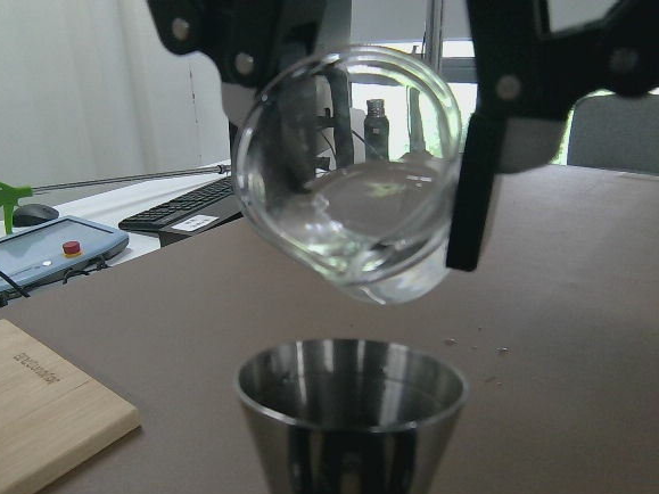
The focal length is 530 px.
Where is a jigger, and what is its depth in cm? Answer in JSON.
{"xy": [352, 418], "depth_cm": 12.6}
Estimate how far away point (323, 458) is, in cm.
9.1
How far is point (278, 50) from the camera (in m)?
0.14
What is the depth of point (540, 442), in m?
0.38
